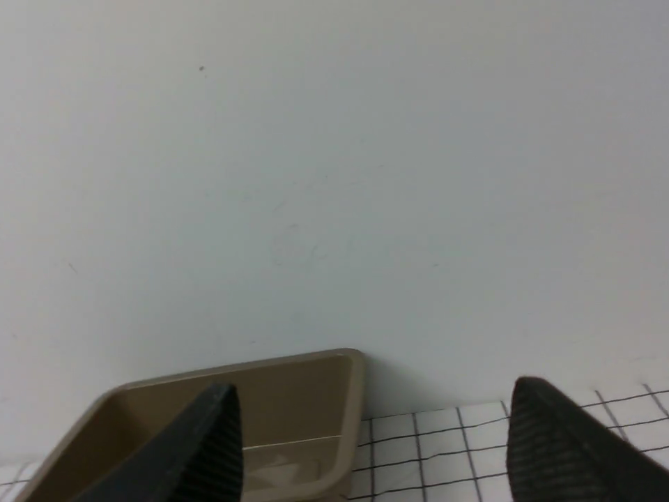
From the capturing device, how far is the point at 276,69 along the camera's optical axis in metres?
0.581

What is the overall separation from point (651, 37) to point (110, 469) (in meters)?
0.658

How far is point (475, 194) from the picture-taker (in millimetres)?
601

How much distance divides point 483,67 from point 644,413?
360mm

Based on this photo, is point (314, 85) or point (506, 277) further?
point (506, 277)

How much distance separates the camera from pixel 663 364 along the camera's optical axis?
0.634 meters

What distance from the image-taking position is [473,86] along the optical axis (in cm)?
56.5

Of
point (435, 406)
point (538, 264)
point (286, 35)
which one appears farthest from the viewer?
point (435, 406)

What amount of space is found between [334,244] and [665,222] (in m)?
0.314

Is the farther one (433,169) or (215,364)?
(215,364)

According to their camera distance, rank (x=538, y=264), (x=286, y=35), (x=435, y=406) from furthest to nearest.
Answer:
(x=435, y=406)
(x=538, y=264)
(x=286, y=35)

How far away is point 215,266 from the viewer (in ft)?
2.176

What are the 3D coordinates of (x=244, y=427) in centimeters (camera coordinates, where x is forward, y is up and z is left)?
(69.5, -19.4, 9.8)

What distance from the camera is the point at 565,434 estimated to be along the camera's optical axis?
9.0 cm

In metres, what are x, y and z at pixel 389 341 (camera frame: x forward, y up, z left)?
(0.668, -0.097, -0.059)

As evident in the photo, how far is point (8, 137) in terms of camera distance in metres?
0.640

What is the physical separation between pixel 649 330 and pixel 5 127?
0.670m

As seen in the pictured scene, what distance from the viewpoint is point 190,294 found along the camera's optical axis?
26.69 inches

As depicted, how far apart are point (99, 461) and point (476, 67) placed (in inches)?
21.07

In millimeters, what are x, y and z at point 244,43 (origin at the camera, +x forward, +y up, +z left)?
(576, 186, 80)

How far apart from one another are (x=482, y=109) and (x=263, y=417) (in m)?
0.393

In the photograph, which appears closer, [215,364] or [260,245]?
[260,245]

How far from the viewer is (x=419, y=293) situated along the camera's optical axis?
0.644 m
